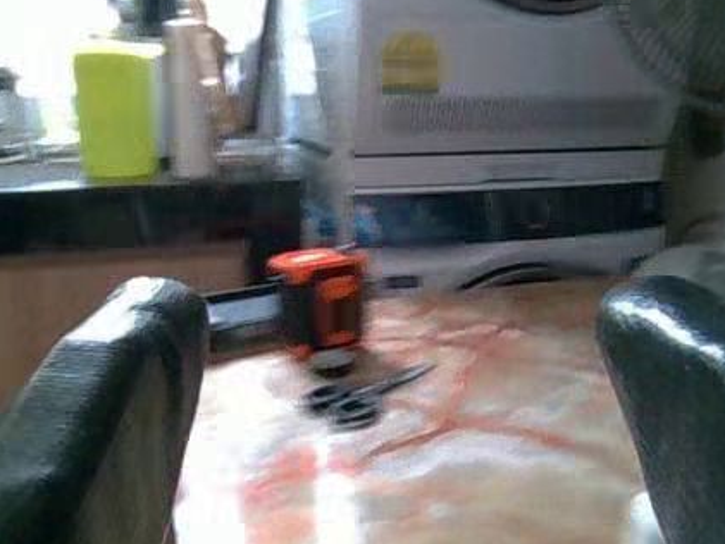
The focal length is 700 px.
the yellow-green cup @ <117, 114> or the orange tape measure @ <316, 300> farther away:
the yellow-green cup
Euclidean distance the orange tape measure @ <316, 300> to the spot at <241, 42>:
643 millimetres
distance from the yellow-green cup @ <117, 114> to the spot at <405, 219>:
470 millimetres
est. distance the spot at <97, 446> to the spot at <195, 322>:
36 millimetres
depth to the spot at <195, 322>:
98 millimetres
the spot at <405, 219> depth value:
1030 millimetres
the spot at <317, 212> depth (from camera):
1104 millimetres
